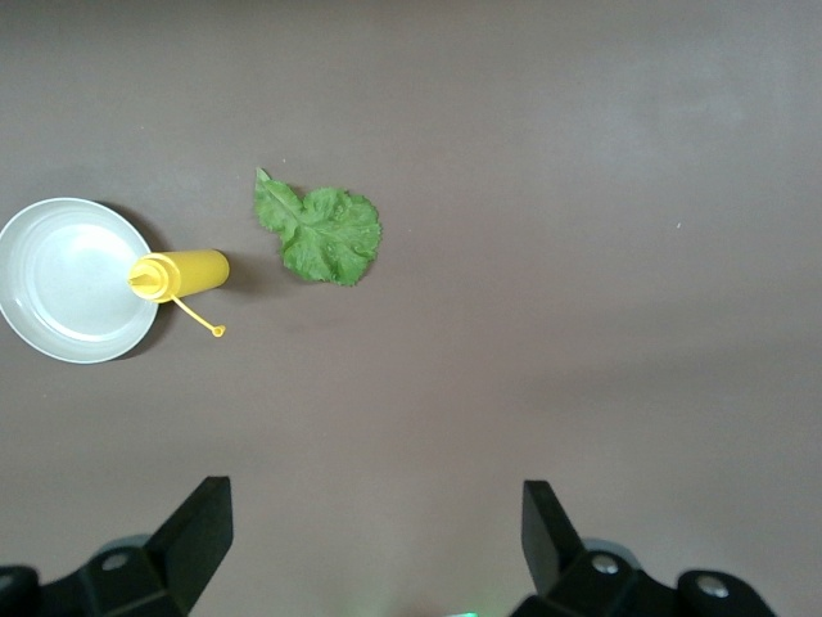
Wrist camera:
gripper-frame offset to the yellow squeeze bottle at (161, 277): 8.7 inches left / 2.2 inches up / 12.0 inches forward
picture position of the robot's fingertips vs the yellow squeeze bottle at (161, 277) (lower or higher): lower
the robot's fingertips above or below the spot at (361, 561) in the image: above
